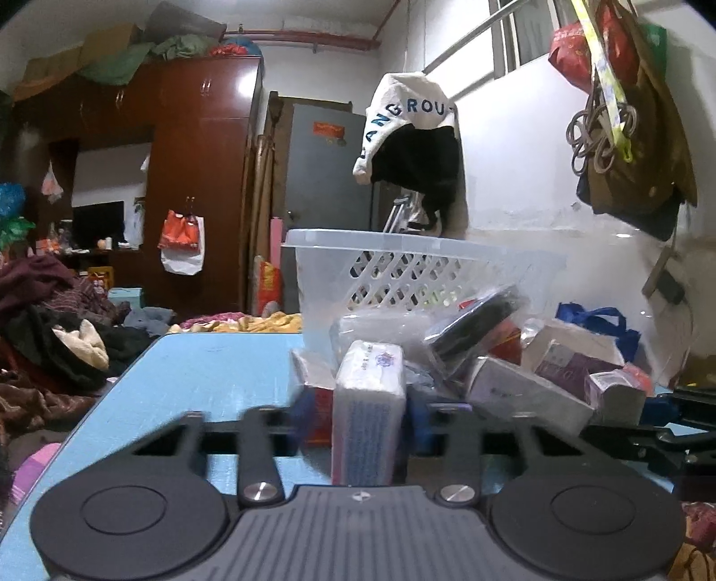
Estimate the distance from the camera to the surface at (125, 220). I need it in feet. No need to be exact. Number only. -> 8
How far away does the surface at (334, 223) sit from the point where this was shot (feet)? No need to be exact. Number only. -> 9
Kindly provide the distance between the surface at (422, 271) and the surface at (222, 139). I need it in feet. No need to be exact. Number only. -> 8
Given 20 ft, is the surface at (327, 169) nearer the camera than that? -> yes
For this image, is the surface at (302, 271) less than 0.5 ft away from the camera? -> no
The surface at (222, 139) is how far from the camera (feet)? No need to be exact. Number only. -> 7
